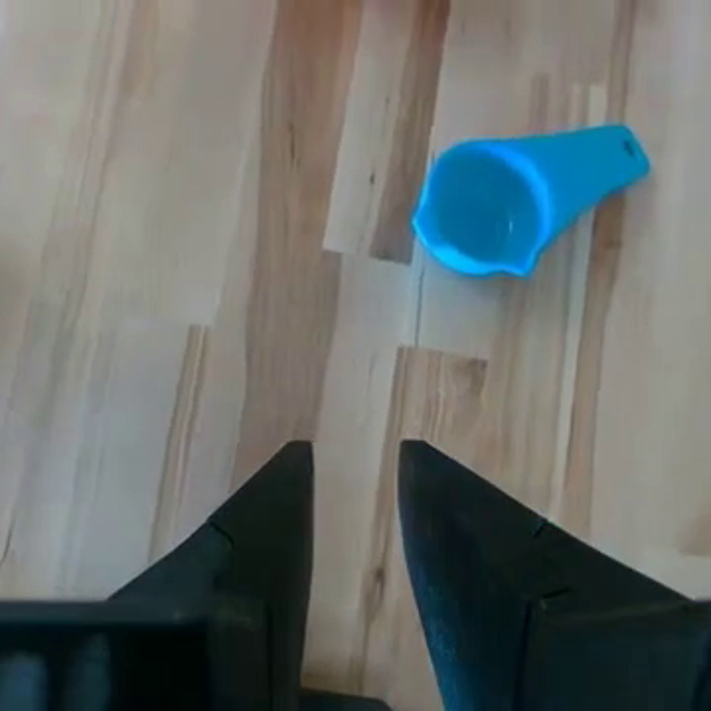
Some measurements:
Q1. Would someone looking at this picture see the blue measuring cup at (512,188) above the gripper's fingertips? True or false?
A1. true

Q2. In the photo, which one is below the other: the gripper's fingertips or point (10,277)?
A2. the gripper's fingertips

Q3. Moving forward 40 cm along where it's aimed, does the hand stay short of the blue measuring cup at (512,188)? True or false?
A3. false

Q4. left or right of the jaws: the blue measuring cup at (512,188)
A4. right

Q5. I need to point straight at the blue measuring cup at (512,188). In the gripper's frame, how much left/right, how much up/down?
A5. right by 8.4 cm; up by 3.0 cm

